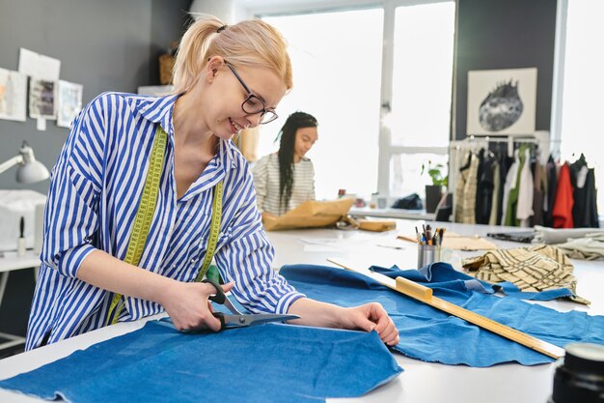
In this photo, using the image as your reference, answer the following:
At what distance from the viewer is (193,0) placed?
240 inches

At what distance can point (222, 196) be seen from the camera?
1246mm

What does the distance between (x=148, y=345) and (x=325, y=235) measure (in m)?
1.85

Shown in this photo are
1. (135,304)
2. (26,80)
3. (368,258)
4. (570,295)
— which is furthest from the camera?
(26,80)

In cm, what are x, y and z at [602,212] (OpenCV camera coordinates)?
(284, 10, 512)

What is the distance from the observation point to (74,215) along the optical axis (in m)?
1.00

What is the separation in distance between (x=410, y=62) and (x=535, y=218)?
86.4 inches

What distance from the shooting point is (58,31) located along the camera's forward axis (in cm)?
434

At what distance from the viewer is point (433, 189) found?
5461 millimetres

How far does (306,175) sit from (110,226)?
2.62 meters

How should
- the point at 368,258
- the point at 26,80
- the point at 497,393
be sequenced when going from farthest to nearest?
the point at 26,80, the point at 368,258, the point at 497,393

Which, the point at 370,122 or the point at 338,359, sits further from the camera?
the point at 370,122

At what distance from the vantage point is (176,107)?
47.9 inches

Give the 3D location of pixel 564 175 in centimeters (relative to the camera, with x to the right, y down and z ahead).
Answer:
(228, -23, 470)

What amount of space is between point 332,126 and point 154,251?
5.20m

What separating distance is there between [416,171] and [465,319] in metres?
4.89

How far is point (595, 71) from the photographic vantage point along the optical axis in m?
5.22

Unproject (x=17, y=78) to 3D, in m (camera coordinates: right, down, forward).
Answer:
(-2.07, -0.89, 3.95)

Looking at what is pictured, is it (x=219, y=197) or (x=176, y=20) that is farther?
(x=176, y=20)

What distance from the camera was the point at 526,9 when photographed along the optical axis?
5.32 m

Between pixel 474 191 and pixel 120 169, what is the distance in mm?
4320

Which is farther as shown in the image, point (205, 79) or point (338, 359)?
point (205, 79)

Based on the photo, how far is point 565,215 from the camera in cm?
464
